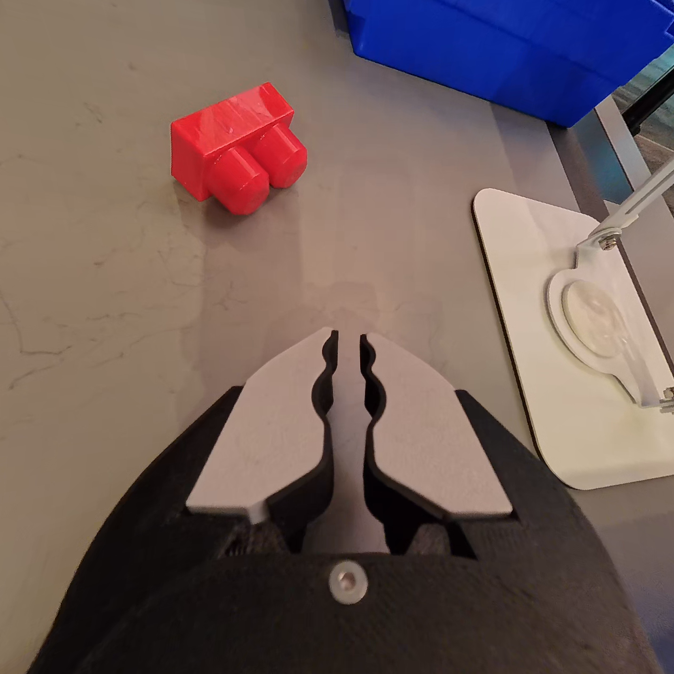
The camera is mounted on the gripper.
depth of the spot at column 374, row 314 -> 18.6 cm.
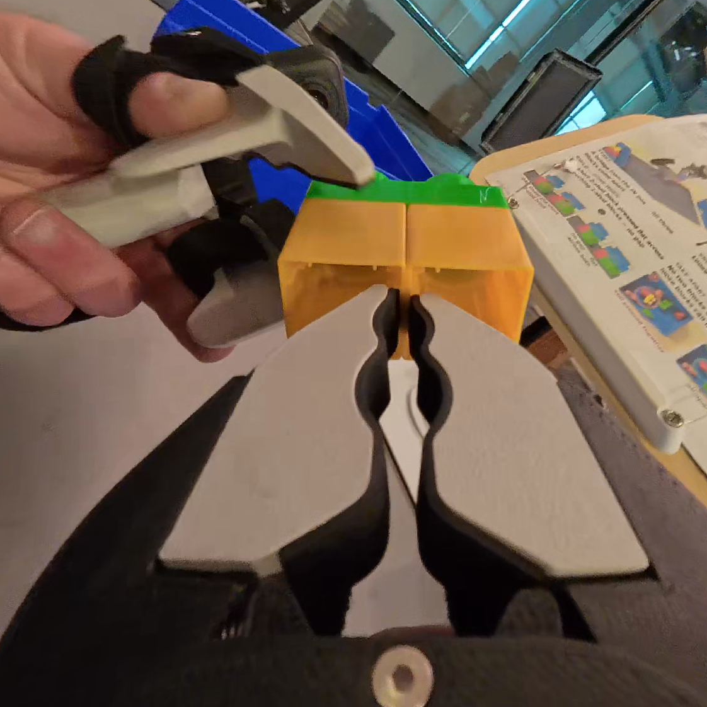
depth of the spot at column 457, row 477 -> 7.6 cm.
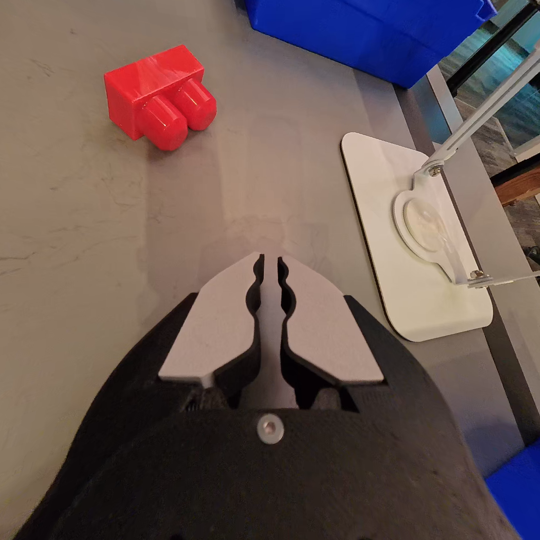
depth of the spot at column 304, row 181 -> 20.6 cm.
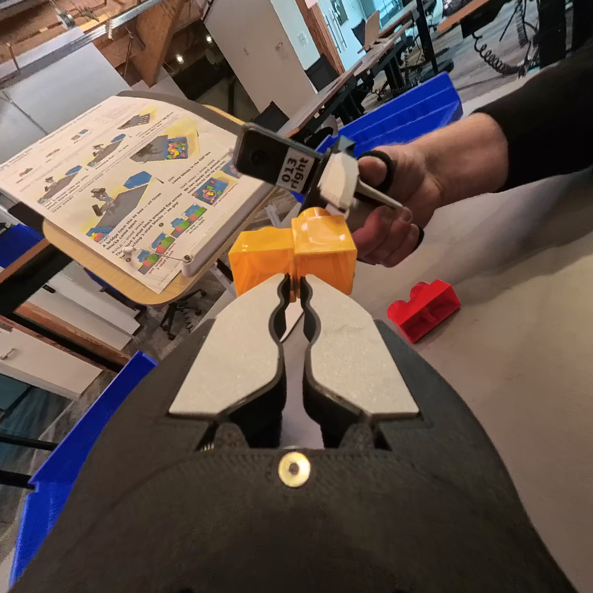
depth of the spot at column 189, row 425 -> 6.0 cm.
